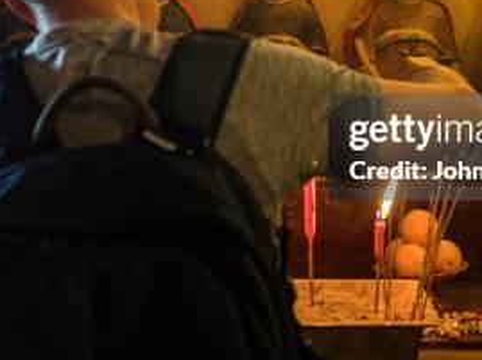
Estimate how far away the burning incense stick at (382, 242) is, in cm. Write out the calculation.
Endpoints: (389, 182), (383, 317)
Actual span ≈ 31.0 cm
Span in the image = √((389 − 383)² + (317 − 182)²) = 135 px
Focal length ≈ 1070 px
Distance = focal length × actual span / span in the image = 1070 × 31.0 / 135 = 245.7 cm
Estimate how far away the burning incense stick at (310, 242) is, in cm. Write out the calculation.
Endpoints: (310, 180), (310, 305)
Actual span ≈ 28.3 cm
Span in the image = 305 − 180 = 125 px
Distance = focal length × actual span / span in the image = 1070 × 28.3 / 125 = 242.2 cm
